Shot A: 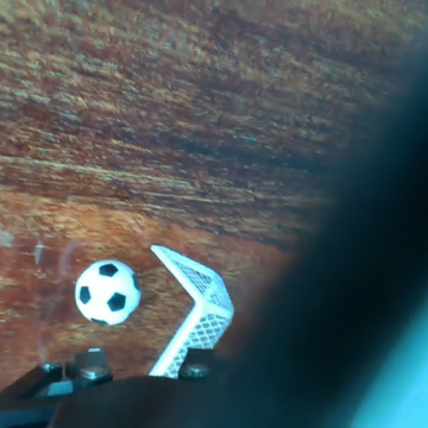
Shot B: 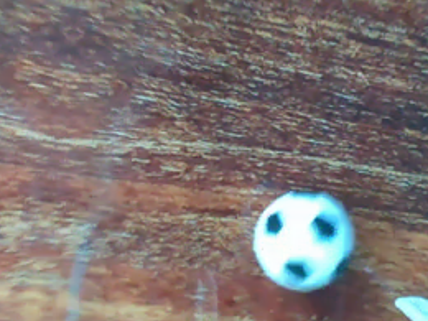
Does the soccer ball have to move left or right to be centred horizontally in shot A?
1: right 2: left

1

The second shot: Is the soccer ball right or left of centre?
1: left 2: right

2

